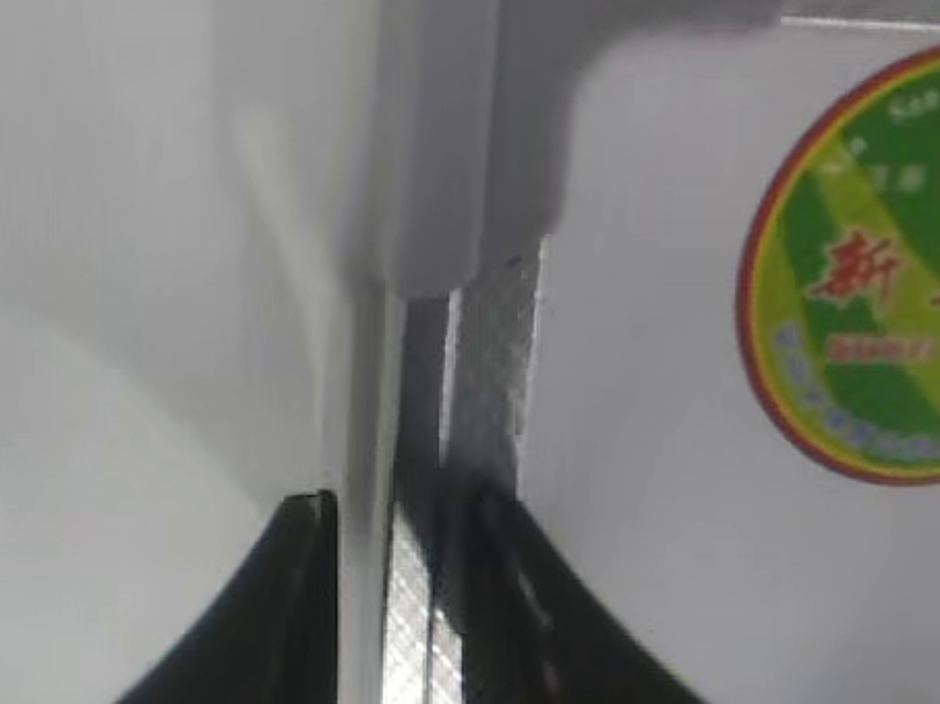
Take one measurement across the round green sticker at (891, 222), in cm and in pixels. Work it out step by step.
Physical span ~ 5.3 cm
Edge pixels: (891, 65), (891, 481)
Apparent span = 481 - 65 = 416 px
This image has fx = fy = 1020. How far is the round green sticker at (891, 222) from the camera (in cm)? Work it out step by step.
Depth = focal length * physical span / apparent span = 1020 * 5.3 / 416 = 13.0 cm
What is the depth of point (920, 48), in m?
0.115
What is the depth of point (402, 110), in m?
0.106
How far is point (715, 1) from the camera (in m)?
0.110
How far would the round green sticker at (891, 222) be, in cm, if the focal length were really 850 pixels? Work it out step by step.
Depth = focal length * physical span / apparent span = 850 * 5.3 / 416 = 10.8 cm
